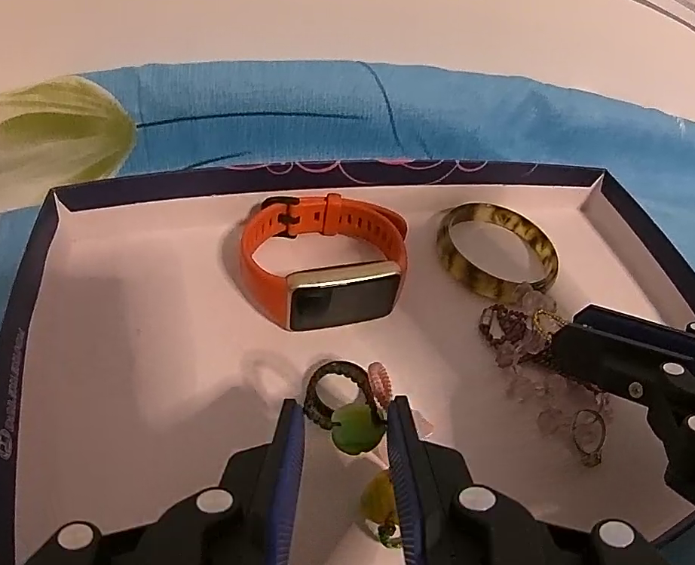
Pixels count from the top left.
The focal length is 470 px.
**Measure point column 690, row 141 to point column 552, row 53, straight line. [cm]**
19.9 cm

**Which is nearer to us in this shot, point column 221, row 278 or point column 355, row 115?**
point column 221, row 278

**Between point column 102, row 407 and point column 109, row 14, how far is it (cm)?**
20.6 cm

**Which sits further from the lens, point column 690, row 141 or point column 102, row 407?**
point column 690, row 141

**What's nearer the camera in this picture, point column 552, row 53 or point column 109, row 14?**
point column 109, row 14

**distance from point column 355, row 115 to point column 221, row 278 (cm)?**
13.6 cm

